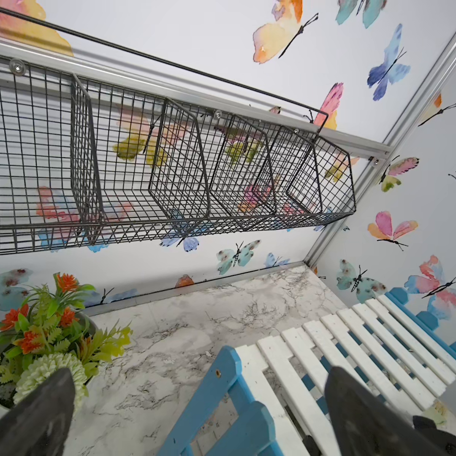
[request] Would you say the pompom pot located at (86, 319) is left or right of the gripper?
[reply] left
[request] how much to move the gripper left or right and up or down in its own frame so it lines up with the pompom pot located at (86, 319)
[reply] left 15.0cm, then down 17.2cm
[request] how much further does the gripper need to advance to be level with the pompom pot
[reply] approximately 20.2cm
